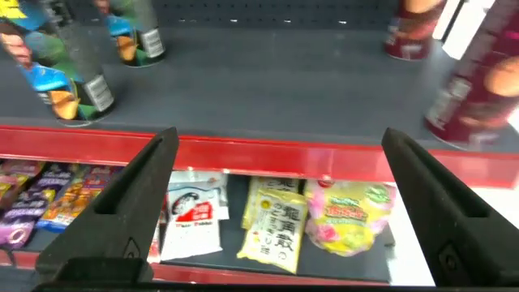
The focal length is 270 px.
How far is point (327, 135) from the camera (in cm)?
27.8
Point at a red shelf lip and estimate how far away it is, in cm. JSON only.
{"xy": [237, 155], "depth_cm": 28.6}
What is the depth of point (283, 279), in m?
0.58
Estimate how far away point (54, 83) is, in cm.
26.1
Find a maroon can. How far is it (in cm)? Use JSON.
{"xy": [408, 44], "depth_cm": 37.9}
